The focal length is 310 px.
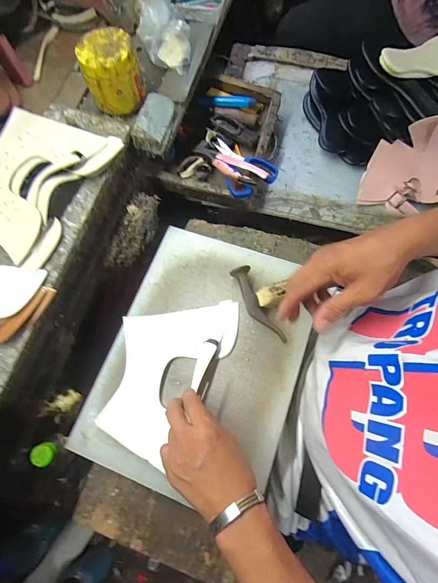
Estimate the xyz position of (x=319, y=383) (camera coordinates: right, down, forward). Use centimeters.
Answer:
(13.0, 11.9, 39.7)

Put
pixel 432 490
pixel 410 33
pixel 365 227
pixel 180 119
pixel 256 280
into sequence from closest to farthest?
pixel 432 490 → pixel 256 280 → pixel 180 119 → pixel 365 227 → pixel 410 33

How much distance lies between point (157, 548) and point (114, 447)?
0.142 metres

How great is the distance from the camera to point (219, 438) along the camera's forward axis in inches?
13.74

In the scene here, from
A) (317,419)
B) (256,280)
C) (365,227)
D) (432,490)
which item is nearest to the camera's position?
(432,490)

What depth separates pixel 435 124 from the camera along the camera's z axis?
580mm

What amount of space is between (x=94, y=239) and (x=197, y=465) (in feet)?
1.219

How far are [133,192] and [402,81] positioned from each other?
58.1 centimetres

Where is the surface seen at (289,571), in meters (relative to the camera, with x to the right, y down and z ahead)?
(0.065, 0.261, 0.285)

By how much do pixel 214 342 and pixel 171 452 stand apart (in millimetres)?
157

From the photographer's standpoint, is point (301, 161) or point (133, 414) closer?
point (133, 414)

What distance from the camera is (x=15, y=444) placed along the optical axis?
17.91 inches

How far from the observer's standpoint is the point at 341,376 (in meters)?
0.351

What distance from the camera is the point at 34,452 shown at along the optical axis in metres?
0.469

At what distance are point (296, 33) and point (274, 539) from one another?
44.42 inches

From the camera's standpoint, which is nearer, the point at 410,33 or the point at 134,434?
the point at 134,434

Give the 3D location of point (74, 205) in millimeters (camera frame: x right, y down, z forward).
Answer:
(-223, -134, 474)

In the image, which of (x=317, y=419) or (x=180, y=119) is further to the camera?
(x=180, y=119)

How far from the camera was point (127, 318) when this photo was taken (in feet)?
1.508

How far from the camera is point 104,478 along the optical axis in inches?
17.48

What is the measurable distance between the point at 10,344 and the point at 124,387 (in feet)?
0.533

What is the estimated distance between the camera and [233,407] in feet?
1.430

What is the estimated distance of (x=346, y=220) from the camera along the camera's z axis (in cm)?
65.4
